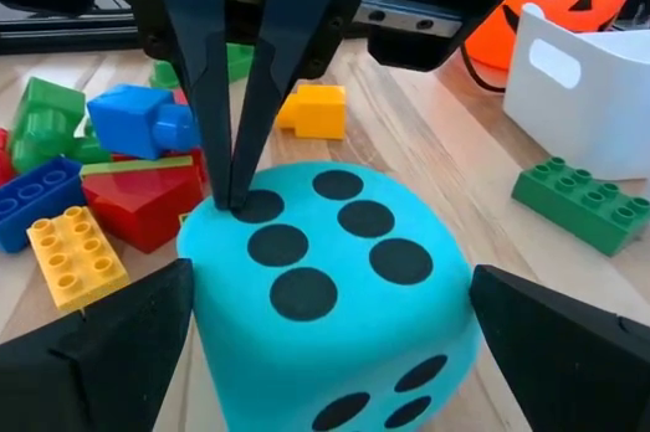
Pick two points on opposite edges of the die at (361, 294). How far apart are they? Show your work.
Real span ≈ 7.6 cm
Endpoints: (200, 336), (468, 267)
Span in pixels = √((468 - 200)² + (336 - 267)²) = 277 px
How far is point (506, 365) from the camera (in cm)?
9.3
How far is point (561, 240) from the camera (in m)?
0.229
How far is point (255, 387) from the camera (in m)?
0.098
